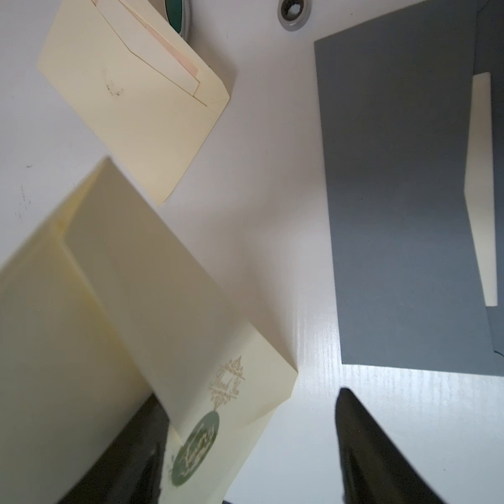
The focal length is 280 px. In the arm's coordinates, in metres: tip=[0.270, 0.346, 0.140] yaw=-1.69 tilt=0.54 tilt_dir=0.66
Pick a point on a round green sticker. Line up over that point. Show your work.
Round green sticker: pixel (198, 436)
Going straight down, the gripper lands at: (317, 303)
Offset right in the picture ≈ -0.028 m
Offset up in the picture ≈ -0.027 m
Picture right, in the arm's axes = (cos(yaw), sin(yaw)) = (cos(-1.69), sin(-1.69)) = (-0.119, -0.993)
Picture up, in the arm's axes = (-sin(yaw), cos(yaw)) = (0.993, -0.119)
Move = offset right × picture right + offset up × picture up = -0.028 × (-0.119, -0.993) + (-0.027) × (0.993, -0.119) = (-0.023, 0.031) m
New position = tip + move = (0.270, 0.346) + (-0.023, 0.031) = (0.247, 0.377) m
Length of the move = √((-0.023)² + 0.031²) = 0.039 m
Lined up to begin with (within 0.02 m)? 0.039 ≥ 0.02, so no
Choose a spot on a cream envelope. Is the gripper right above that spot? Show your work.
Cream envelope: pixel (133, 79)
Going straight down, the gripper lands at: (317, 303)
Offset right in the picture ≈ -0.175 m
Offset up in the picture ≈ 0.182 m
Picture right, in the arm's axes = (cos(yaw), sin(yaw)) = (cos(-1.69), sin(-1.69)) = (-0.119, -0.993)
Picture up, in the arm's axes = (-sin(yaw), cos(yaw)) = (0.993, -0.119)
Move = offset right × picture right + offset up × picture up = -0.175 × (-0.119, -0.993) + 0.182 × (0.993, -0.119) = (0.202, 0.152) m
New position = tip + move = (0.270, 0.346) + (0.202, 0.152) = (0.472, 0.498) m
Length of the move = √(0.202² + 0.152²) = 0.253 m
Lined up (within 0.02 m)? 0.253 ≥ 0.02, so no
